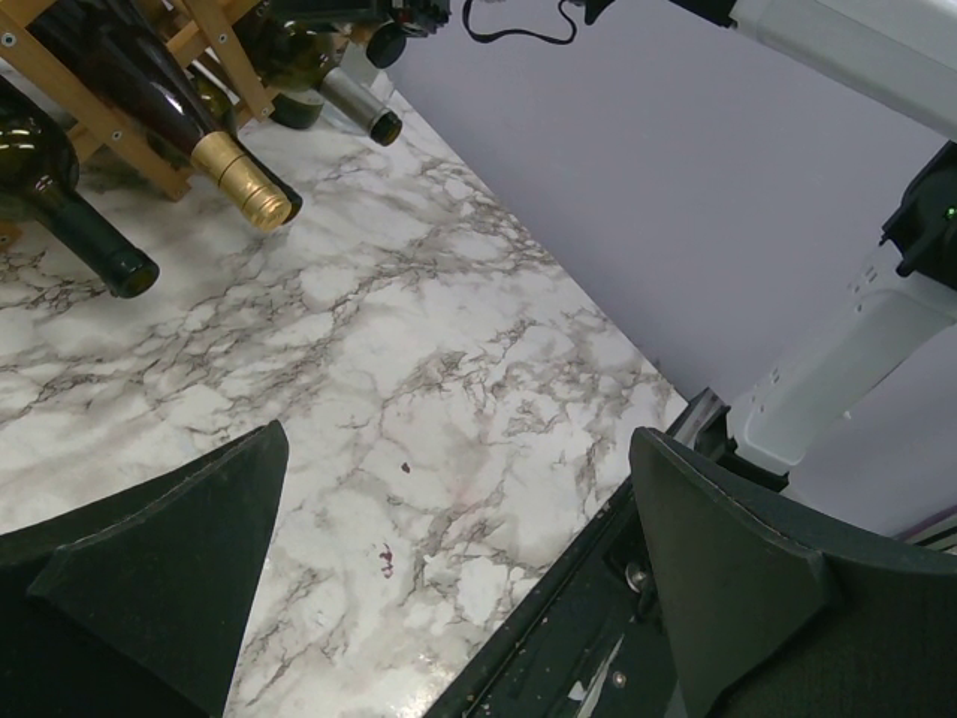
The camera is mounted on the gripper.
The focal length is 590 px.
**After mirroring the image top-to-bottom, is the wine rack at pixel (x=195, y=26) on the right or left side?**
Left

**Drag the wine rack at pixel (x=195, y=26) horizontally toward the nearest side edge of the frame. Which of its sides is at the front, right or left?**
Left

